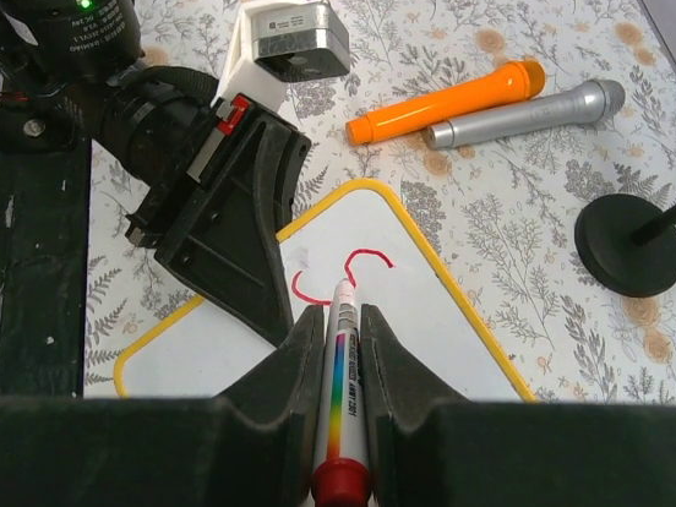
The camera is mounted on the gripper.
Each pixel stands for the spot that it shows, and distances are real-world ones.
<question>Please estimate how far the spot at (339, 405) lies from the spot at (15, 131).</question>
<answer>0.511 metres</answer>
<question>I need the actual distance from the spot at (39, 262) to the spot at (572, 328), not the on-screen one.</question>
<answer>0.496 metres</answer>
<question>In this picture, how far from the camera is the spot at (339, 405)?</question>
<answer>0.095 metres</answer>
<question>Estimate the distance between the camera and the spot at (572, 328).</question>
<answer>0.457 metres</answer>
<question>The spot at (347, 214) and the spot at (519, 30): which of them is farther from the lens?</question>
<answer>the spot at (519, 30)</answer>
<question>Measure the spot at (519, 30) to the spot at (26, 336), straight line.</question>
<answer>0.641 metres</answer>
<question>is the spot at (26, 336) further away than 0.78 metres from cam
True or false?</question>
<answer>false</answer>
